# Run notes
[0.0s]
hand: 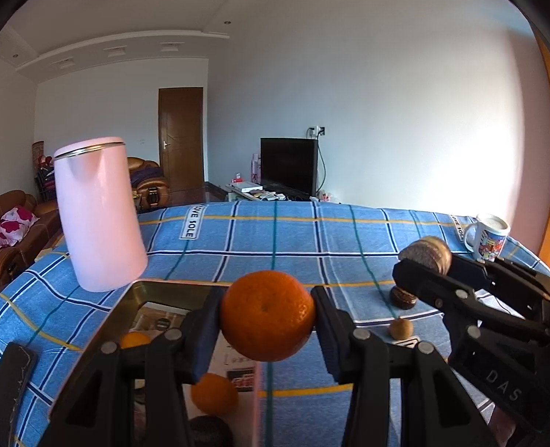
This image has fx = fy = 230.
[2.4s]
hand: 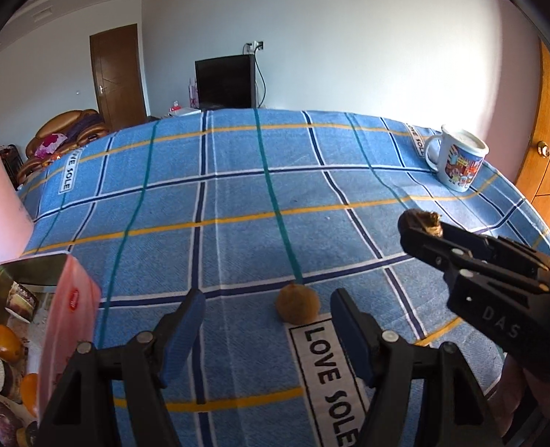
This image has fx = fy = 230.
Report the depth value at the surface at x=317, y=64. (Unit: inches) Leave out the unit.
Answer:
42.3
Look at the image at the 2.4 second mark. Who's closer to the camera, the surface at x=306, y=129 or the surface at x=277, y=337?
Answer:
surface at x=277, y=337
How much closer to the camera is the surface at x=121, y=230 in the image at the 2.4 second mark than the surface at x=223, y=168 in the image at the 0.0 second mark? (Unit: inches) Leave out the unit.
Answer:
132.9
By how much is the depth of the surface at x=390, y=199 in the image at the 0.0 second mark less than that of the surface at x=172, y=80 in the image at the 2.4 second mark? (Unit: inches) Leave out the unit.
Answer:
38.6
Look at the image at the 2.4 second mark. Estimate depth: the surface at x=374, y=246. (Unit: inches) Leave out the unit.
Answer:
7.6
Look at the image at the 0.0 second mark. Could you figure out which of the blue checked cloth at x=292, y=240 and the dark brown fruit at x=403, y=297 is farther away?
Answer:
blue checked cloth
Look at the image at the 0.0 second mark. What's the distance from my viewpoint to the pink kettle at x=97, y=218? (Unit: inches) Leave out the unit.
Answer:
9.1
